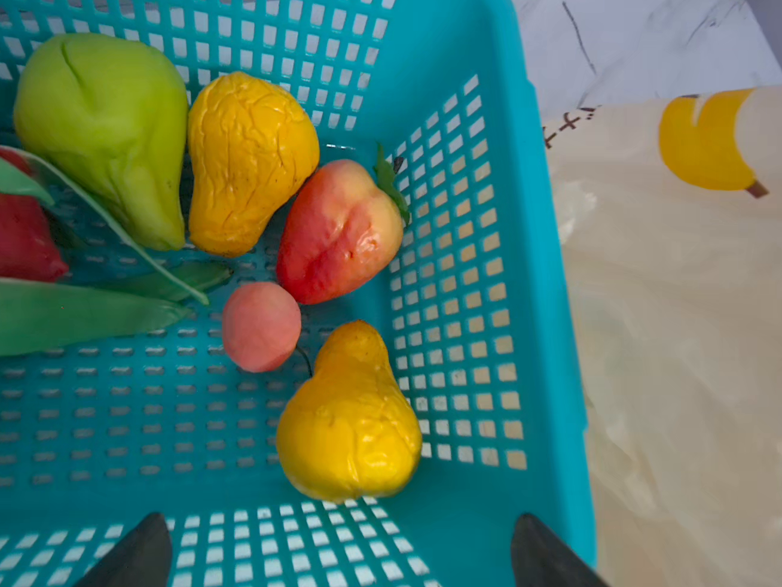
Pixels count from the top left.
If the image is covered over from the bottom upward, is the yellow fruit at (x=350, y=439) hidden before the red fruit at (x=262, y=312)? yes
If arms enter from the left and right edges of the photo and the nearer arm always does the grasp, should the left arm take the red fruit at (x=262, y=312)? yes
